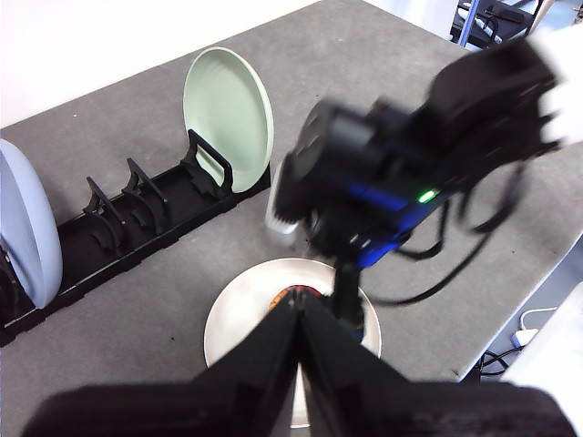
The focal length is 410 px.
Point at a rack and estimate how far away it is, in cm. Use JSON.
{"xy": [160, 199], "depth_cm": 54.6}
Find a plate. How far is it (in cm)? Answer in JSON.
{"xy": [225, 102], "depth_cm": 60.9}
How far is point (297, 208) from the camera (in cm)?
30.4
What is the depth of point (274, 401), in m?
0.085
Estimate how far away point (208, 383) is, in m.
0.076
